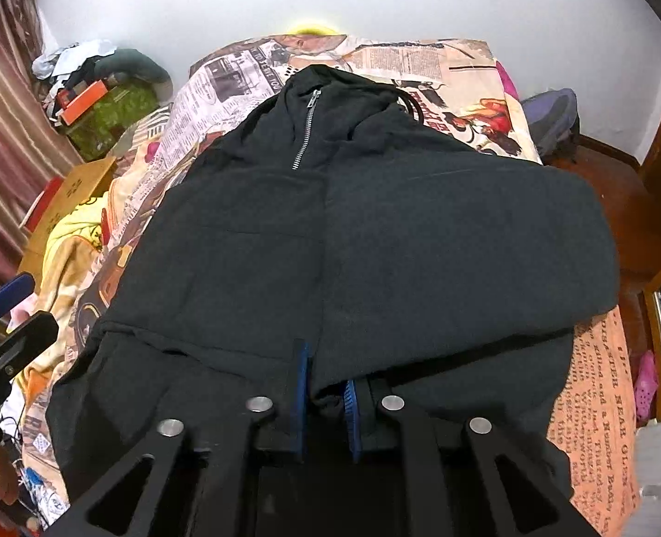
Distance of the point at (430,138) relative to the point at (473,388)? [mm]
212 mm
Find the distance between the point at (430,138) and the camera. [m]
0.230 m
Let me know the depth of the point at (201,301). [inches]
8.3 in
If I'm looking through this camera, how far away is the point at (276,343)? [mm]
167 mm
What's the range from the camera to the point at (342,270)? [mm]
137 mm
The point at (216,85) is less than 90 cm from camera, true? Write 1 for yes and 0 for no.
1
